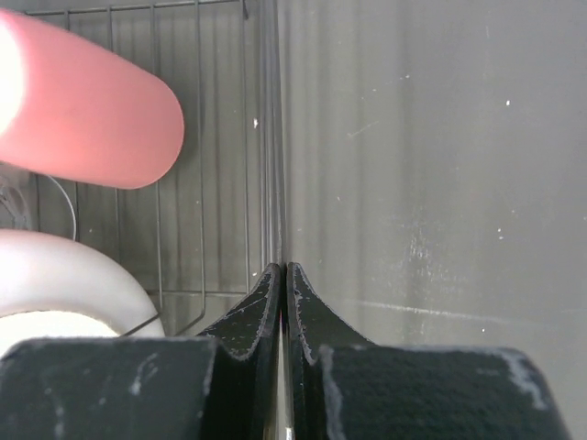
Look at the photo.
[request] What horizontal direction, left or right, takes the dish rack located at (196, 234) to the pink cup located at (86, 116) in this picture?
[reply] Left.
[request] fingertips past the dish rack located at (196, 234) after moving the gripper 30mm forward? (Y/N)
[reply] N.
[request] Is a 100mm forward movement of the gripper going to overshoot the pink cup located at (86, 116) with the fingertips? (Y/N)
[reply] Y.
